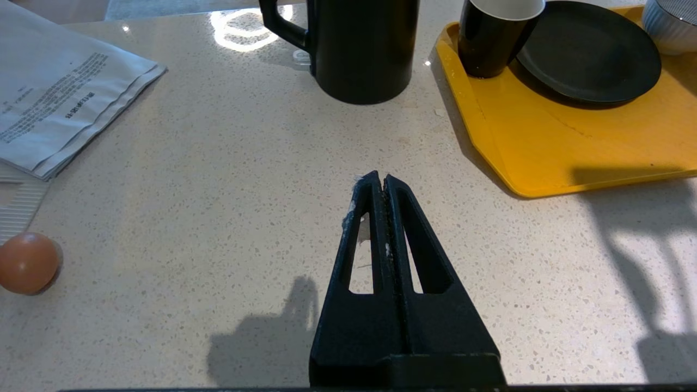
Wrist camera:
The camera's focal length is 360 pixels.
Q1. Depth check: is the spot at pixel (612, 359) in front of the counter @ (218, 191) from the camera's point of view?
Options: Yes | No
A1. Yes

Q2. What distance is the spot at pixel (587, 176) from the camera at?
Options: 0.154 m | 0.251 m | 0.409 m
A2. 0.409 m

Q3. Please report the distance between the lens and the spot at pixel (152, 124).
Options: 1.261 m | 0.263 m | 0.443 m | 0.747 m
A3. 0.443 m

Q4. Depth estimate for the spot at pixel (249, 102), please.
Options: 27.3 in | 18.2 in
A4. 18.2 in

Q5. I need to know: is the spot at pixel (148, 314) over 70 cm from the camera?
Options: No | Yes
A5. No

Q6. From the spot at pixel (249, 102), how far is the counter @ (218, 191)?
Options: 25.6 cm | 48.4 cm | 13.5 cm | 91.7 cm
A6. 13.5 cm

